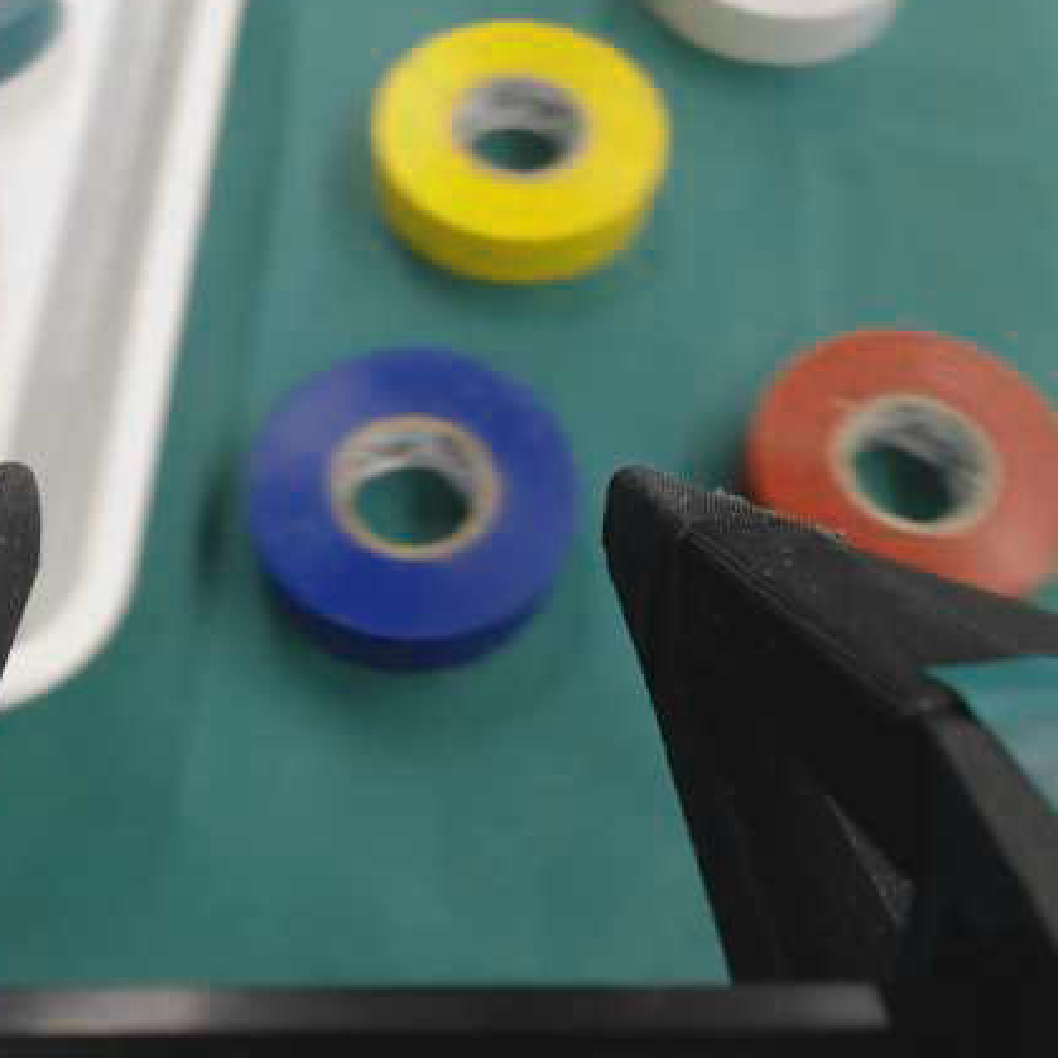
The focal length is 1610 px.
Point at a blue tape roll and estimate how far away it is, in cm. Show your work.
Position in the image: (390, 604)
Endpoints: (297, 388), (524, 615)
Size in pixels = sqrt((524 - 297)^2 + (615 - 388)^2) = 321 px
True size ≈ 7.5 cm
Distance from the camera = focal length * true size / size in pixels = 1610 * 7.5 / 321 = 37.6 cm
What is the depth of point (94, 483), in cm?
33.4
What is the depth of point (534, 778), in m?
0.34
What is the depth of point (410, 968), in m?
0.32
